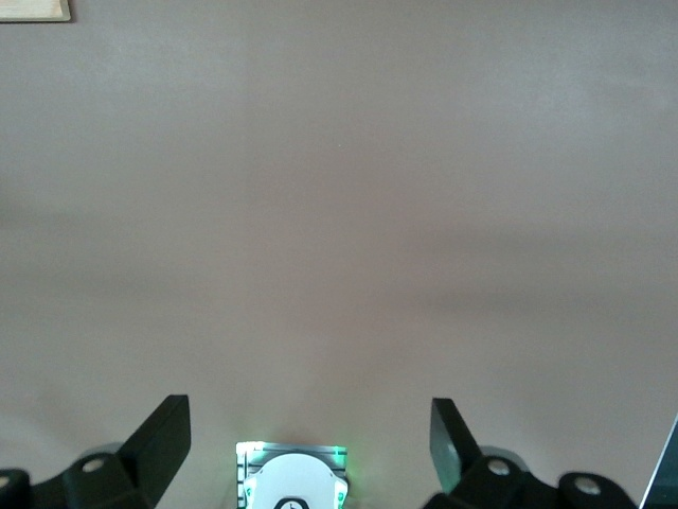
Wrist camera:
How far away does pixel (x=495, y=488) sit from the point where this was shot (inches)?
4 inches
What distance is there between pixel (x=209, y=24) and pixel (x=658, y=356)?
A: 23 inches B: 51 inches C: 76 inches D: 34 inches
D
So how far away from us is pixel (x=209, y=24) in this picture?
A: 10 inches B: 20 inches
B
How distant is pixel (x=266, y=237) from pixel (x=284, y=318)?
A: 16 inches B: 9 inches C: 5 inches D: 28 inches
C
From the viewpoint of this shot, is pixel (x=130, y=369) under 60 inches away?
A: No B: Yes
B
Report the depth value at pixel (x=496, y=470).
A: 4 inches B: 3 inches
A
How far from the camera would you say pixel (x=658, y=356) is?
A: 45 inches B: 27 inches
B
